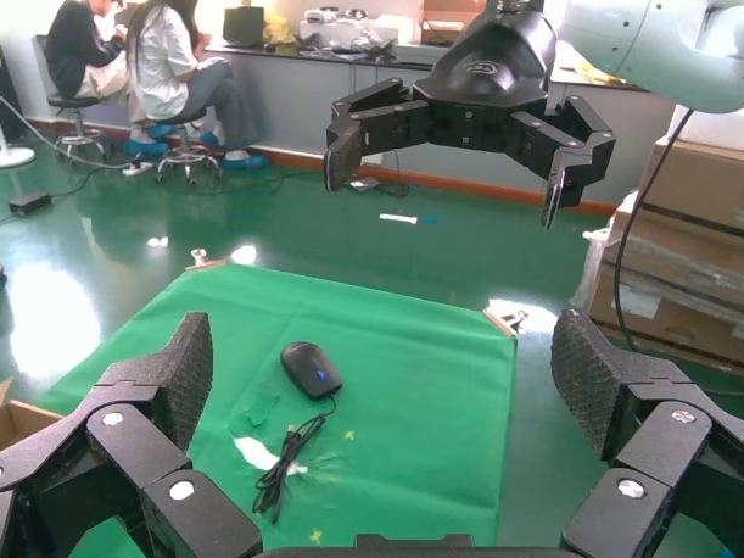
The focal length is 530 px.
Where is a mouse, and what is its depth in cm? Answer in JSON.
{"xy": [312, 369], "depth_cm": 72.3}
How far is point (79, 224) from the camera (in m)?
2.866
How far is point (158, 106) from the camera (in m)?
3.208
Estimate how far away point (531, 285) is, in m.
2.565
